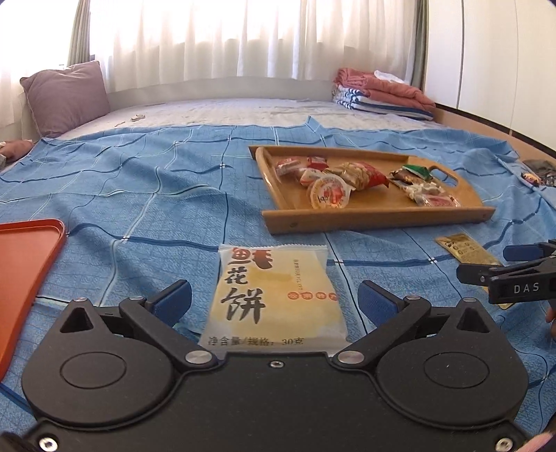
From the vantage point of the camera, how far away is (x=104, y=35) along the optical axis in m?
1.085

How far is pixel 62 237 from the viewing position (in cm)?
22.6

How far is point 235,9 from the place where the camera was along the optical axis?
1.182 m

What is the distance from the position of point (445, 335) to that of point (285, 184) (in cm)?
31.0

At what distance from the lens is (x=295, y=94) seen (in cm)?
155.7

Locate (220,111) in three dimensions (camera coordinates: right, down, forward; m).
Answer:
(-0.244, -0.466, 1.043)

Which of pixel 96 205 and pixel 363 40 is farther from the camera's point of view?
pixel 363 40

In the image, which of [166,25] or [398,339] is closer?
[398,339]

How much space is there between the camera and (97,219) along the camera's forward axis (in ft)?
0.877

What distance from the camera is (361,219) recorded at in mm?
273

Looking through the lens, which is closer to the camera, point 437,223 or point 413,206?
point 437,223

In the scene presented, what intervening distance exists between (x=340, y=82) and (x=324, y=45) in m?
0.279

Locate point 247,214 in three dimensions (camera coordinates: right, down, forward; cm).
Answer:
(-3.3, -0.5, 28.9)

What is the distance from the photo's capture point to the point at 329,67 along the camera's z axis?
1.494 meters

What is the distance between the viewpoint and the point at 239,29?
1263mm

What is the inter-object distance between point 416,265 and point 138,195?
34.6cm

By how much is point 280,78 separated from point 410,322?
1.690 metres

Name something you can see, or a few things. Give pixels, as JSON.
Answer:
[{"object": "puffy flower-cake packet", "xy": [273, 296]}]
